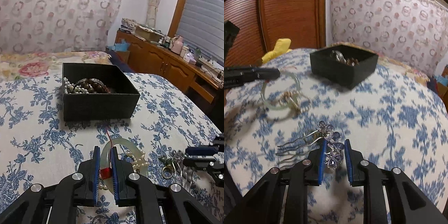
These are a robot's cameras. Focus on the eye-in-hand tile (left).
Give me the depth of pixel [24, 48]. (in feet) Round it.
approximately 5 ft
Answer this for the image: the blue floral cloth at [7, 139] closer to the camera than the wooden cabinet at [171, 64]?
yes
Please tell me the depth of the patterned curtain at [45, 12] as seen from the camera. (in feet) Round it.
approximately 4 ft
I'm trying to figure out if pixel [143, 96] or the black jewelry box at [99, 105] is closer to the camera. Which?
the black jewelry box at [99, 105]
